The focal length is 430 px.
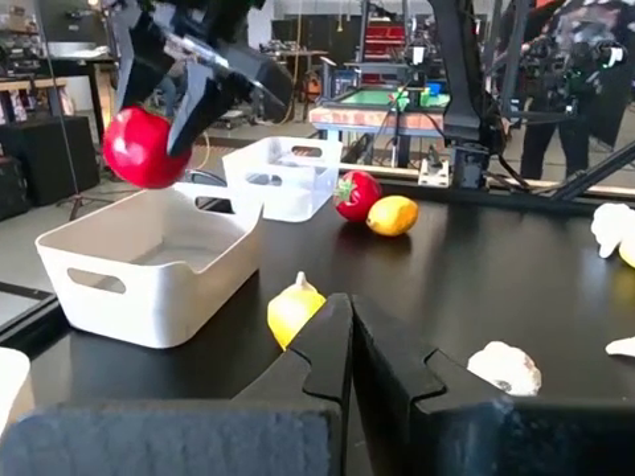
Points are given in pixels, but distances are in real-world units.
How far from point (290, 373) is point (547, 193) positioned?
0.73 m

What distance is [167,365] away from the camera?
33.3 centimetres

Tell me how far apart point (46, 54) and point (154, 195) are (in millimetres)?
3698

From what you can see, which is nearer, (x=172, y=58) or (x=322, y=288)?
(x=172, y=58)

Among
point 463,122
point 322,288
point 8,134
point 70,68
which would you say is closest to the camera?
point 322,288

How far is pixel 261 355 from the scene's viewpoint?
346mm

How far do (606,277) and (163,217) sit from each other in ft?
1.67

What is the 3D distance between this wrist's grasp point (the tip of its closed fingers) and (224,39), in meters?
0.28

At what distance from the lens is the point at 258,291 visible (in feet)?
1.44

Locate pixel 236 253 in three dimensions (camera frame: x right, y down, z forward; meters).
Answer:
(-0.078, 0.015, 0.409)

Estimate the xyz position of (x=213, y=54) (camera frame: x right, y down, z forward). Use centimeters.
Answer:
(-7.4, -13.1, 30.6)

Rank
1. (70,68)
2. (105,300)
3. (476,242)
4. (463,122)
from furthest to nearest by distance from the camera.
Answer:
(70,68) > (463,122) > (476,242) > (105,300)

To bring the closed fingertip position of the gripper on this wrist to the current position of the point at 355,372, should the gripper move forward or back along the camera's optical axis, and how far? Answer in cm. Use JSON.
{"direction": "back", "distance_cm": 1.9}

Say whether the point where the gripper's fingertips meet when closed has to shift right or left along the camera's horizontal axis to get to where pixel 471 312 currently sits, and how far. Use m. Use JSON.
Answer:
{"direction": "right", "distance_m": 0.137}

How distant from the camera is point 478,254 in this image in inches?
20.49

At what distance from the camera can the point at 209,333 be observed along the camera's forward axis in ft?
1.22

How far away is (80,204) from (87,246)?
3.08 metres

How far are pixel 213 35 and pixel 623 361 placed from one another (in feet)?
1.34

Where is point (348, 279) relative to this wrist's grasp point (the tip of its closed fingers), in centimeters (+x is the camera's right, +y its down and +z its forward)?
(2.4, 2.5, 35.2)

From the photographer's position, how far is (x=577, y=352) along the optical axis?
0.35 meters

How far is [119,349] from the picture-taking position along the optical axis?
0.35m

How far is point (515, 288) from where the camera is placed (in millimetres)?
448

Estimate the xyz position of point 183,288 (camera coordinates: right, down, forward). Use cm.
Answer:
(-10.6, 4.0, 33.6)

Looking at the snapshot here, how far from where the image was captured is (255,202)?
478mm

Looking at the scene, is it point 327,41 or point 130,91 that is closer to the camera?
point 130,91

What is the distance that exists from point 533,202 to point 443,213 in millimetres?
154

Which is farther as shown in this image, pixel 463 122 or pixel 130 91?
pixel 463 122
